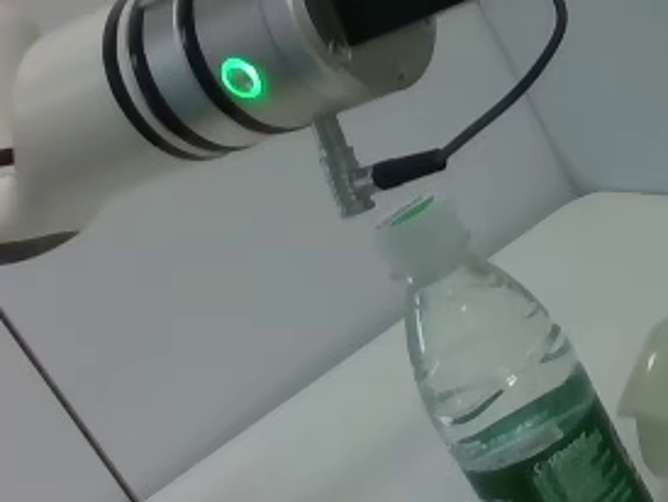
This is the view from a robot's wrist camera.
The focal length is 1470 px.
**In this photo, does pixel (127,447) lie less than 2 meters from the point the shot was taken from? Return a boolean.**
True

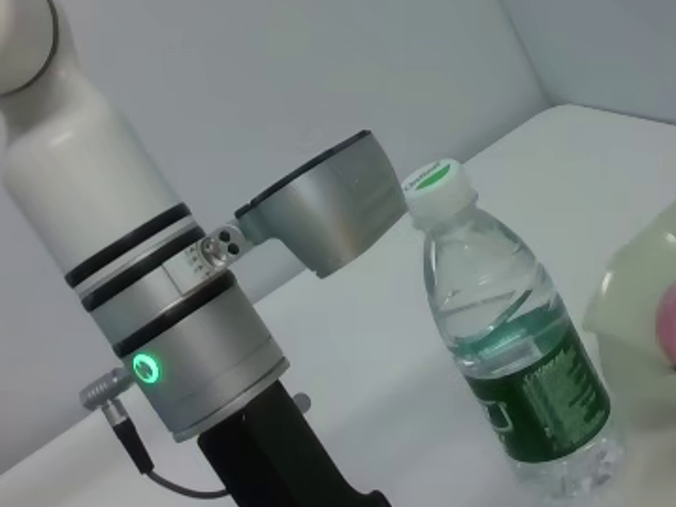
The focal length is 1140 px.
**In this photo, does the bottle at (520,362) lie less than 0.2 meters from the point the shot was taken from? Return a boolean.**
False

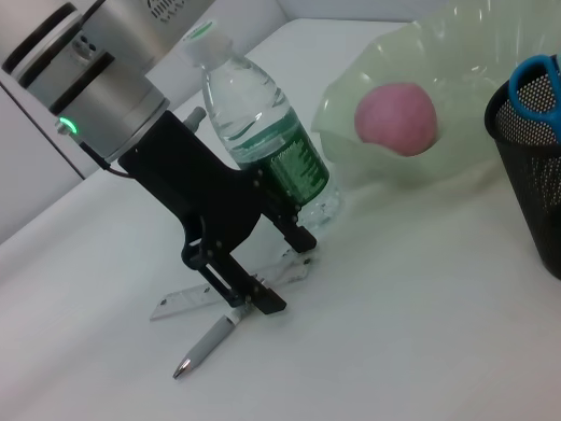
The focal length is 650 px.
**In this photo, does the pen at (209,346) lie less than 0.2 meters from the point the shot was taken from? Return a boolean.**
False

